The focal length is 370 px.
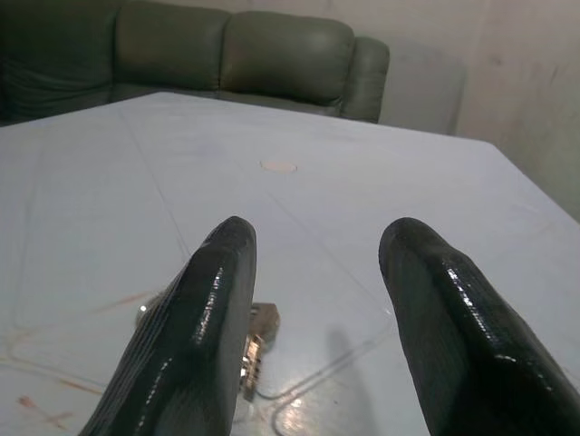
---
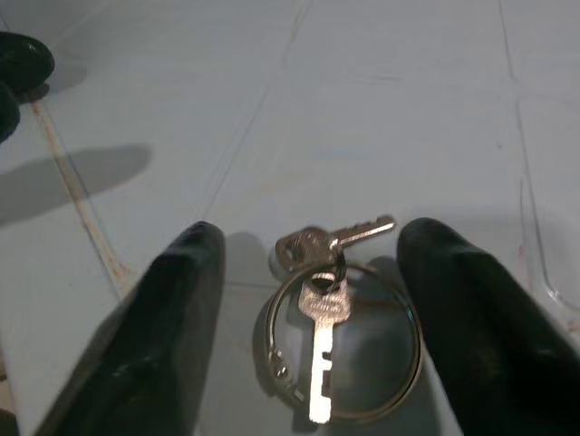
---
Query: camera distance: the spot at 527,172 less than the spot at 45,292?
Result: no
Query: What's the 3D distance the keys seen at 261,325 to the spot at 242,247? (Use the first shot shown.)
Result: about 145 mm
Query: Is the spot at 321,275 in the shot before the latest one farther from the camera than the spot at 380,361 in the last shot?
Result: yes
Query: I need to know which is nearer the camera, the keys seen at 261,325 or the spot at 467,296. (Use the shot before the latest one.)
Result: the spot at 467,296
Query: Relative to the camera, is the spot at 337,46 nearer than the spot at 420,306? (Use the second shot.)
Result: no
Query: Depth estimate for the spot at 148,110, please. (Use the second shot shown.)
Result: about 156 mm
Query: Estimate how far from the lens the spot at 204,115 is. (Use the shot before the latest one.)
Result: about 772 mm
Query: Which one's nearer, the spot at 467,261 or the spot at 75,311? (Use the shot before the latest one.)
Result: the spot at 467,261
